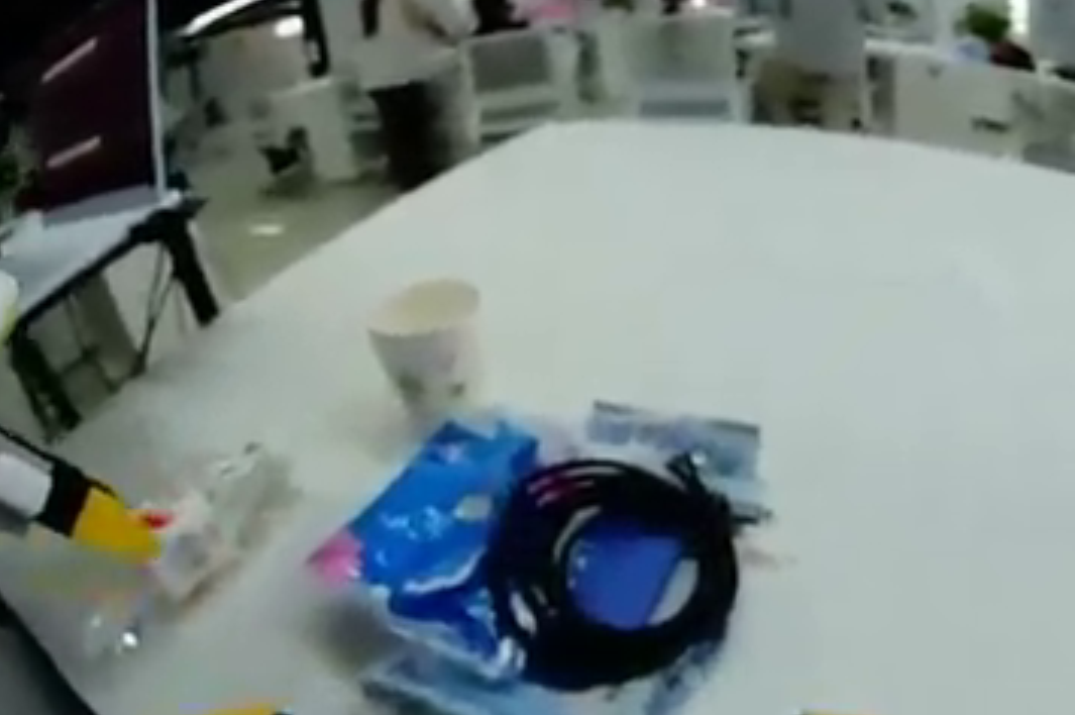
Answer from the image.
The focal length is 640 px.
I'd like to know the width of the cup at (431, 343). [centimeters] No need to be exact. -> 6 cm.
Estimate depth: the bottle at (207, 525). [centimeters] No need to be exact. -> 31 cm.
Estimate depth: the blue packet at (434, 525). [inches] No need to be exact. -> 12 in.
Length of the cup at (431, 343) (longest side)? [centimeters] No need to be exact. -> 9 cm.
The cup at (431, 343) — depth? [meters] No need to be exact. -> 0.35 m.
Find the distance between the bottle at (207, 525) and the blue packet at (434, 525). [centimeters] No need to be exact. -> 13 cm.
